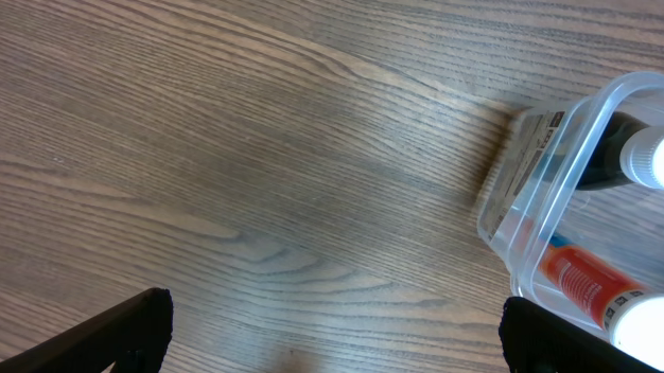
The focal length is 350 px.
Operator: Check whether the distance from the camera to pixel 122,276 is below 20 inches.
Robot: Yes.
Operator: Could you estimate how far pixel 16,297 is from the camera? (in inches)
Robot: About 12.1 inches.
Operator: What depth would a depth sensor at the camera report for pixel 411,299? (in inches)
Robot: About 11.5 inches.
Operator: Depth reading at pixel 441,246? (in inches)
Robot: About 11.1 inches.
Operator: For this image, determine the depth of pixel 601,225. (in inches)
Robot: About 10.7 inches.
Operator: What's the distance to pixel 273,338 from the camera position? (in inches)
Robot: About 11.9 inches.
